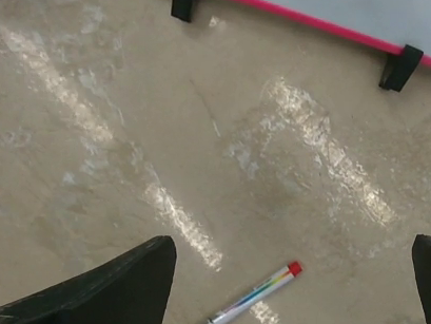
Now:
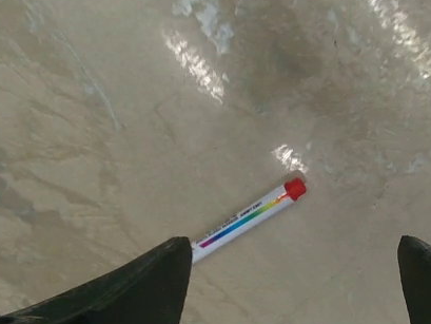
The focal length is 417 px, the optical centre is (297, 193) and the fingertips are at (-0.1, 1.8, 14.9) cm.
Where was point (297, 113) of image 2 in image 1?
[296, 217]
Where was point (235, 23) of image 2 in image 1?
[260, 162]
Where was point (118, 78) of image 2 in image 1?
[182, 192]
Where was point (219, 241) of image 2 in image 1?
[238, 309]
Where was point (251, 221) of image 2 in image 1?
[263, 291]
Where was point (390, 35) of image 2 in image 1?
[353, 169]
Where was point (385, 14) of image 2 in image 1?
[349, 158]
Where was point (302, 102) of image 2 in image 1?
[300, 210]
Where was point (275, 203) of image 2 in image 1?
[281, 277]
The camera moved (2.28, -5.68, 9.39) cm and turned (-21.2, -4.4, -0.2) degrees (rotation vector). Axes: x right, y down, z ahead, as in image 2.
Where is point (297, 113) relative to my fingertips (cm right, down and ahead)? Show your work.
Same point in image 1: (296, 217)
Lens distortion: small
Without the rotation = (296, 217) rotated by (21.2, 4.4, 0.2) degrees = (329, 58)
Disparity in y = 58 − 113 = -55 px
Pixels from centre = 58 − 193 = -135 px
Depth = (focal length × move down − pixels from centre × move ahead) / disparity = (417 × (-5.68) − (-135) × 9.39) / (-55) = (-2368.56 − (-1267.65)) / (-55) = -1100.91 / (-55) = 20.0 cm
Right of the camera = (x − centre x) × depth / focal length = (297 − 297) × 20.0 / 417 = 0.0 cm
Down from the camera = (y − centre y) × depth / focal length = (113 − 193) × 20.0 / 417 = -3.8 cm
From the fingertips = (right, down, depth) − fingertips = (0.0, -3.8, 20.0) − (-0.1, 1.8, 14.9) = (0.1, -5.6, 5.1) cm
Between the fingers? no
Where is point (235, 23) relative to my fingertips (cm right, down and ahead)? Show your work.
Same point in image 1: (260, 162)
Lens distortion: small
Without the rotation = (260, 162) rotated by (21.2, 4.4, 0.2) degrees = (291, -5)
Disparity in x = 291 − 235 = 56 px
Pixels from centre = 291 − 297 = -6 px
Depth = (focal length × move right − pixels from centre × move ahead) / disparity = (417 × 2.28 − (-6) × 9.39) / 56 = (950.76 − (-56.34)) / 56 = 1007.1 / 56 = 18.0 cm
Right of the camera = (x − centre x) × depth / focal length = (235 − 297) × 18.0 / 417 = -2.7 cm
Down from the camera = (y − centre y) × depth / focal length = (23 − 193) × 18.0 / 417 = -7.3 cm
From the fingertips = (right, down, depth) − fingertips = (-2.7, -7.3, 18.0) − (-0.1, 1.8, 14.9) = (-2.6, -9.1, 3.1) cm
Between the fingers? no
